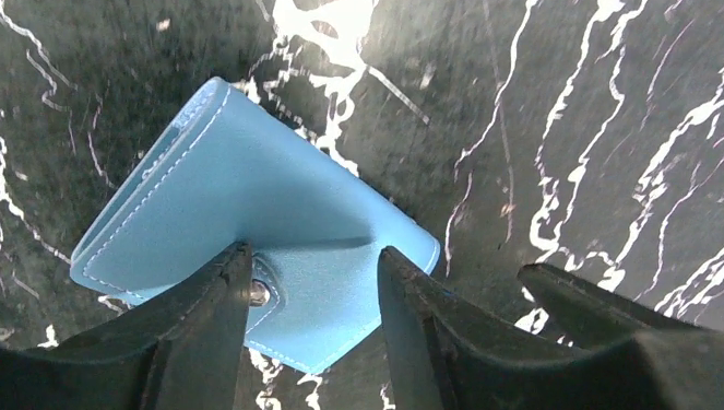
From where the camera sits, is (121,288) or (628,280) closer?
(121,288)

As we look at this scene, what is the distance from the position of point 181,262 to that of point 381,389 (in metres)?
0.156

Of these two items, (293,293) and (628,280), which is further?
(628,280)

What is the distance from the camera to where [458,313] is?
9.3 centimetres

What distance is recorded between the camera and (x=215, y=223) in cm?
13.4

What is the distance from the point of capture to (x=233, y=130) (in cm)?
11.9

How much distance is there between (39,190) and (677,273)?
0.314 metres

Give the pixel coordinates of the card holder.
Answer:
(258,194)

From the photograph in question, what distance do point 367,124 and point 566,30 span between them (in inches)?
2.79

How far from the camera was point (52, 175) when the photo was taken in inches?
5.02

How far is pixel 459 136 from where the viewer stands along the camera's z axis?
0.168 metres

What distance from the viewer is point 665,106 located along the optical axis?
19.4cm

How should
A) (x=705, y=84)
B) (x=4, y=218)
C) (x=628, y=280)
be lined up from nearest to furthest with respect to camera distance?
(x=4, y=218), (x=705, y=84), (x=628, y=280)

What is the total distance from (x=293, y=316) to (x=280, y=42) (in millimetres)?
91

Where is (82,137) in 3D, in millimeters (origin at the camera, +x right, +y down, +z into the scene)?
(-78, -19, 124)

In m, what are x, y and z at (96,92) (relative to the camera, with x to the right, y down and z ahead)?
(-0.071, -0.030, 0.119)

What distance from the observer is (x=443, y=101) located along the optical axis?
158mm

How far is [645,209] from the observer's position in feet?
0.760
